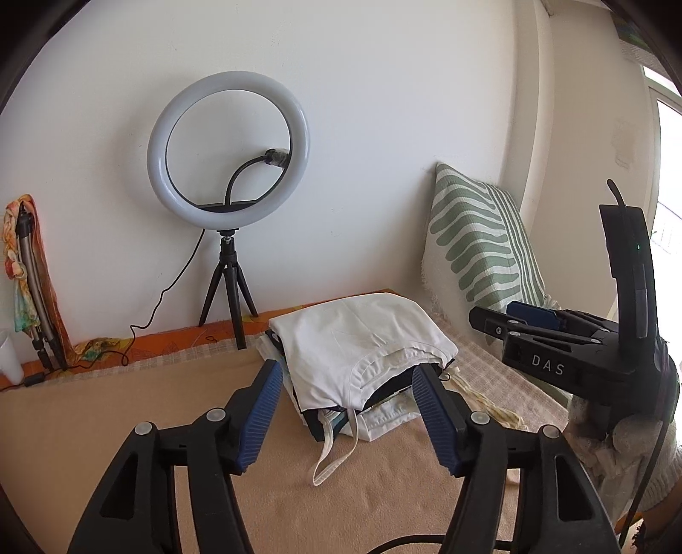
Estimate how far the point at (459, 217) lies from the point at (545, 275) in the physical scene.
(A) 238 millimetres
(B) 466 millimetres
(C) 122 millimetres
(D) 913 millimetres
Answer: D
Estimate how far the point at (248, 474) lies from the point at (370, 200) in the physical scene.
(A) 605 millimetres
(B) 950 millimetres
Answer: A
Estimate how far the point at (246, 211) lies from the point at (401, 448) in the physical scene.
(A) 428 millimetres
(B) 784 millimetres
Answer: A
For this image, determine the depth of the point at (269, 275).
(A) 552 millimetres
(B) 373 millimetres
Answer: A
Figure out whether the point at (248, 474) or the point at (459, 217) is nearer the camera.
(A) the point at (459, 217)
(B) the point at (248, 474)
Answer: B
